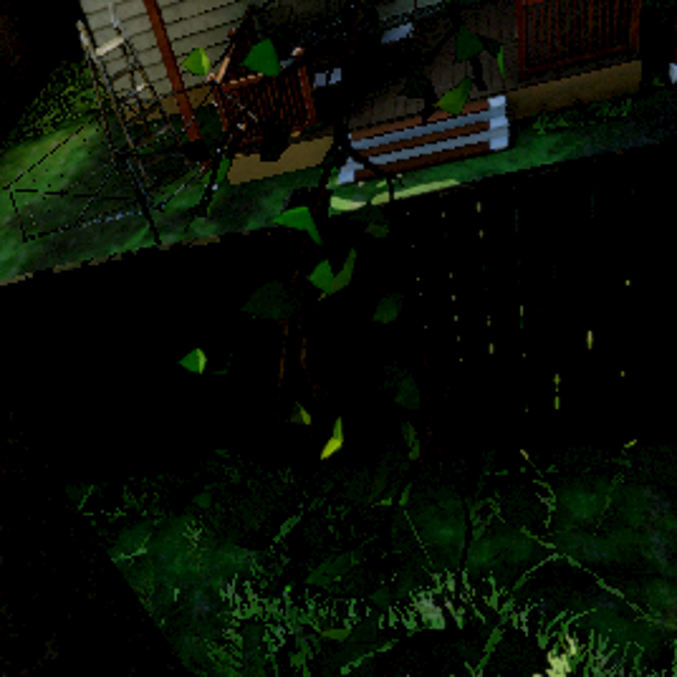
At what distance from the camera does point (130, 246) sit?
11459 mm

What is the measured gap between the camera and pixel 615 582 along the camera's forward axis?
5.92 m

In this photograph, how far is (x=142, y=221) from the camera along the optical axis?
1195 cm

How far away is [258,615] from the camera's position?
6.18m

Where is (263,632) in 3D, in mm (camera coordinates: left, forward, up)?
(568, 6099, -2315)

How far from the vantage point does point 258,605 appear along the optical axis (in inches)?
248

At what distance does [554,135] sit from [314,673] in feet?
24.1

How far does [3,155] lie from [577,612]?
1385cm

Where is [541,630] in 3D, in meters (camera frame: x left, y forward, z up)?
(-1.34, 5.58, -1.99)

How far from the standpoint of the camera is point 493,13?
514 inches

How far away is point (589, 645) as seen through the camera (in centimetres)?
539

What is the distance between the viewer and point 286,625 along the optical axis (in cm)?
603

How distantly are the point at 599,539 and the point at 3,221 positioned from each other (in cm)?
1081

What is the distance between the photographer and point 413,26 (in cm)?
1187

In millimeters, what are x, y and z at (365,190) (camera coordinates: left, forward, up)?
(-208, 10975, 1721)
